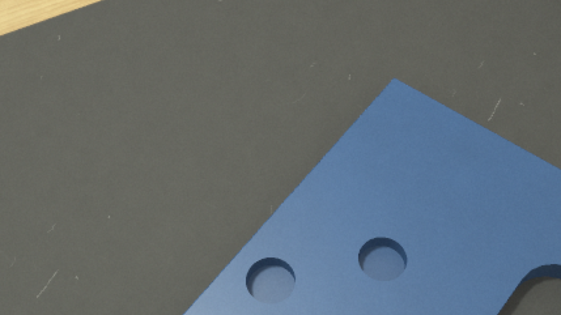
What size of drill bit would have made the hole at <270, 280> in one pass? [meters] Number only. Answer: 0.018
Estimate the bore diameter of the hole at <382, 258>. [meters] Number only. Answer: 0.017
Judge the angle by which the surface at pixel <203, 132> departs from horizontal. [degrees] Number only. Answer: 0
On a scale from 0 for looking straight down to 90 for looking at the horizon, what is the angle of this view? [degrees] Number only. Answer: 32
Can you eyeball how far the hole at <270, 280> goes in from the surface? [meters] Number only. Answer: 0.007
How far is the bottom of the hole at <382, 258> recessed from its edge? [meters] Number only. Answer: 0.007
